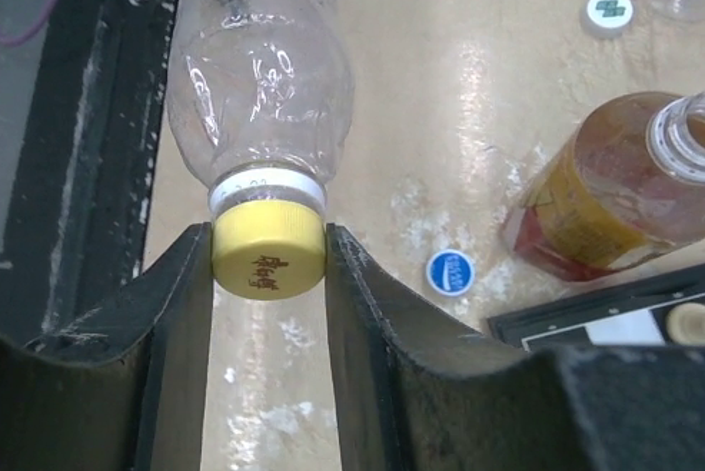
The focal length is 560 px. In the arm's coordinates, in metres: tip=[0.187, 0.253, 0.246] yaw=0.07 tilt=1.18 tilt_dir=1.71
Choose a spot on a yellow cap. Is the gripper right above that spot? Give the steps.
Yellow cap: at (269, 241)
Spot straight below the gripper: (270, 238)
Error right in the image ≈ 0.004 m
Error up in the image ≈ -0.004 m
Image right, in the arm's axes = (cos(yaw), sin(yaw)) = (cos(0.07), sin(0.07)) = (0.998, 0.070)
Image up, in the arm's axes = (-sin(yaw), cos(yaw)) = (-0.070, 0.998)
Move = error right × image right + error up × image up = 0.004 × (0.998, 0.070) + (-0.004) × (-0.070, 0.998) = (0.004, -0.004) m
Target = tip + move = (0.187, 0.253) + (0.004, -0.004) = (0.191, 0.249) m
Length of the move = √(0.004² + (-0.004)²) = 0.006 m
Lined up (within 0.02 m)? 0.006 < 0.02, so yes
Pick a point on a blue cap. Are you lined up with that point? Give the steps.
Blue cap: at (451, 269)
Spot straight below the gripper: (270, 238)
Error right in the image ≈ 0.073 m
Error up in the image ≈ 0.017 m (as if seen from straight overhead; perspective puts the point's pixel below the landing spot)
Image right, in the arm's axes = (cos(yaw), sin(yaw)) = (cos(0.07), sin(0.07)) = (0.998, 0.070)
Image up, in the arm's axes = (-sin(yaw), cos(yaw)) = (-0.070, 0.998)
Move = error right × image right + error up × image up = 0.073 × (0.998, 0.070) + 0.017 × (-0.070, 0.998) = (0.072, 0.022) m
Target = tip + move = (0.187, 0.253) + (0.072, 0.022) = (0.259, 0.275) m
Length of the move = √(0.072² + 0.022²) = 0.075 m
Lined up (within 0.02 m)? 0.075 ≥ 0.02, so no
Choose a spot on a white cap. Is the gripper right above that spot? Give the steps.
White cap: at (605, 15)
Spot straight below the gripper: (270, 238)
Error right in the image ≈ 0.190 m
Error up in the image ≈ 0.183 m
Image right, in the arm's axes = (cos(yaw), sin(yaw)) = (cos(0.07), sin(0.07)) = (0.998, 0.070)
Image up, in the arm's axes = (-sin(yaw), cos(yaw)) = (-0.070, 0.998)
Move = error right × image right + error up × image up = 0.190 × (0.998, 0.070) + 0.183 × (-0.070, 0.998) = (0.177, 0.196) m
Target = tip + move = (0.187, 0.253) + (0.177, 0.196) = (0.364, 0.449) m
Length of the move = √(0.177² + 0.196²) = 0.264 m
Lined up (within 0.02 m)? 0.264 ≥ 0.02, so no
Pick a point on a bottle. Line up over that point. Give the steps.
Bottle: at (628, 193)
Spot straight below the gripper: (270, 238)
Error right in the image ≈ 0.125 m
Error up in the image ≈ 0.027 m
Image right, in the arm's axes = (cos(yaw), sin(yaw)) = (cos(0.07), sin(0.07)) = (0.998, 0.070)
Image up, in the arm's axes = (-sin(yaw), cos(yaw)) = (-0.070, 0.998)
Move = error right × image right + error up × image up = 0.125 × (0.998, 0.070) + 0.027 × (-0.070, 0.998) = (0.123, 0.036) m
Target = tip + move = (0.187, 0.253) + (0.123, 0.036) = (0.310, 0.289) m
Length of the move = √(0.123² + 0.036²) = 0.128 m
Already lined up (within 0.02 m)? 0.128 ≥ 0.02, so no
